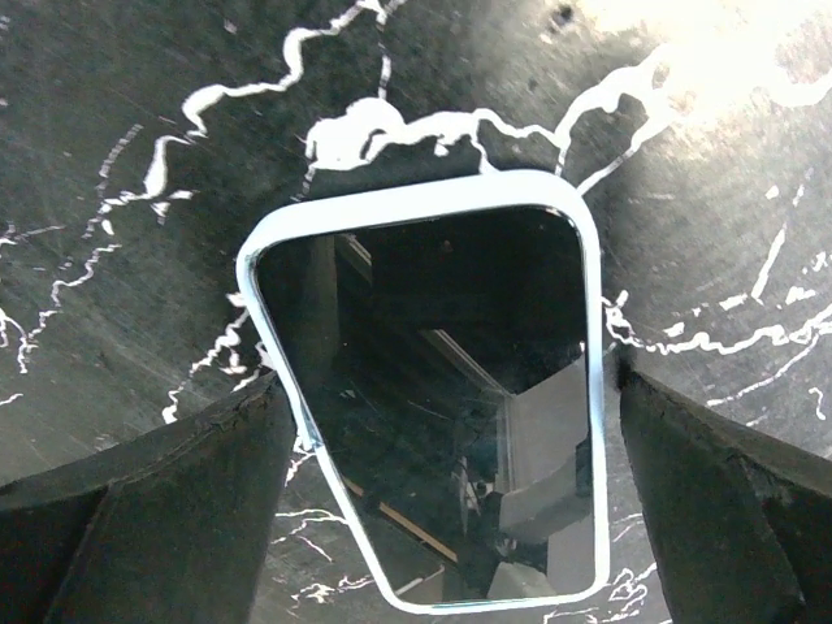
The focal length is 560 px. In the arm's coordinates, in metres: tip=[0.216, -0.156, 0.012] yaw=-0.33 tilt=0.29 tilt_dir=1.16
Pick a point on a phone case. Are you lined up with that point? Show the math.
Phone case: at (419, 206)
Where the gripper would land: (456, 384)
Offset right in the picture ≈ -0.008 m
Offset up in the picture ≈ 0.051 m
Picture right, in the arm's axes = (cos(yaw), sin(yaw)) = (cos(-0.33), sin(-0.33)) = (0.946, -0.324)
Picture up, in the arm's axes = (-sin(yaw), cos(yaw)) = (0.324, 0.946)
Move = offset right × picture right + offset up × picture up = -0.008 × (0.946, -0.324) + 0.051 × (0.324, 0.946) = (0.009, 0.051) m
Target = tip + move = (0.216, -0.156) + (0.009, 0.051) = (0.225, -0.105) m
Distance to move = √(0.009² + 0.051²) = 0.052 m
Lined up (within 0.02 m)? 0.052 ≥ 0.02, so no
